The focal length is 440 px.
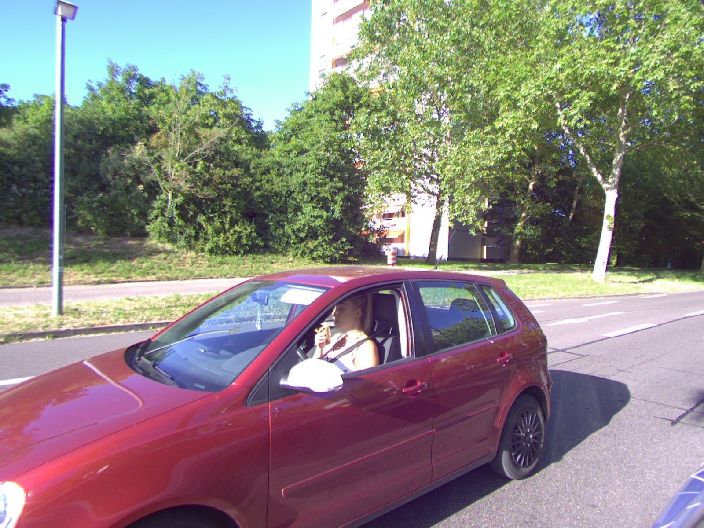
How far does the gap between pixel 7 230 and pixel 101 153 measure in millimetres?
5749

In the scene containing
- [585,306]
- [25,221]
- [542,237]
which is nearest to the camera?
[585,306]

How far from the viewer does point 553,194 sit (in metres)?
40.6

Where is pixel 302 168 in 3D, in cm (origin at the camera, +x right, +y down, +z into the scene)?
(-264, -483, 2294)

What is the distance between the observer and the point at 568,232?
40517mm

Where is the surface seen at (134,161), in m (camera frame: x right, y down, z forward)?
(-9.90, -4.49, 19.88)

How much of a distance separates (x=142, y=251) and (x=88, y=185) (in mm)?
4128

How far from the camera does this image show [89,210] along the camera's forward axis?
18.3 m

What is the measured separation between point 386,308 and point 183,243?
55.2 ft

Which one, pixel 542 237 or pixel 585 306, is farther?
pixel 542 237

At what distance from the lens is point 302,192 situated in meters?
22.4

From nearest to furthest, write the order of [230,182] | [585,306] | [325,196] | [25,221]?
[585,306] → [25,221] → [230,182] → [325,196]

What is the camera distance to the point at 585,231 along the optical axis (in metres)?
40.3

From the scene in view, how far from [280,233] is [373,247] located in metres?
7.10

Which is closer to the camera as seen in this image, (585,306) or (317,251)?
(585,306)

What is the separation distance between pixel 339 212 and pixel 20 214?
1364 centimetres

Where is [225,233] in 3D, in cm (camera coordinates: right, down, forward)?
(-585, -135, 2015)

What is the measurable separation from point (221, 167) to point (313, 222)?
5.14 meters

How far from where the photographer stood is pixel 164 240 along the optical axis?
63.1 ft

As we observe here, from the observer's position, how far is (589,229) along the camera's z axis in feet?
142

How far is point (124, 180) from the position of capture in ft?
63.7

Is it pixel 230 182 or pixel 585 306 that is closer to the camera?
pixel 585 306

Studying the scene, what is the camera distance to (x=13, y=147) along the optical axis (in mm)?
19932
